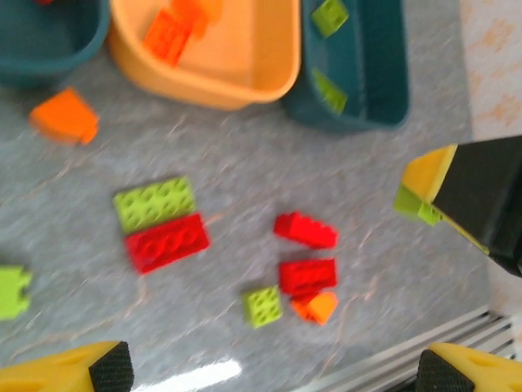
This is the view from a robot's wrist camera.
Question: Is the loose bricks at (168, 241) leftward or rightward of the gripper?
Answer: left

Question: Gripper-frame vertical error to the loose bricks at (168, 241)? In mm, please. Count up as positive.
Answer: -73

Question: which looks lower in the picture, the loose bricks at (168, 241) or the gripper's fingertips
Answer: The gripper's fingertips.

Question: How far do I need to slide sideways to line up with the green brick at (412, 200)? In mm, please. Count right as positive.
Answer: +89

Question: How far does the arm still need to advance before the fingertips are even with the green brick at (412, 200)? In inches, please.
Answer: 6.0

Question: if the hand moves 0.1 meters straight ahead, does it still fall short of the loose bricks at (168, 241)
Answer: Yes.

